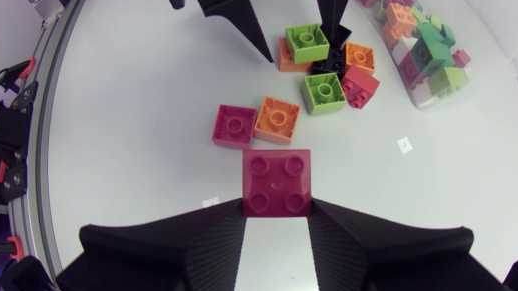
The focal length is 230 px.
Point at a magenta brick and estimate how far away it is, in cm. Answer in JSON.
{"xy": [277, 181], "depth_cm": 9.8}
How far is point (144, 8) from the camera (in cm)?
24.9
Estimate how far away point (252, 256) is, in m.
0.172
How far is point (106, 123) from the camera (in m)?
0.196
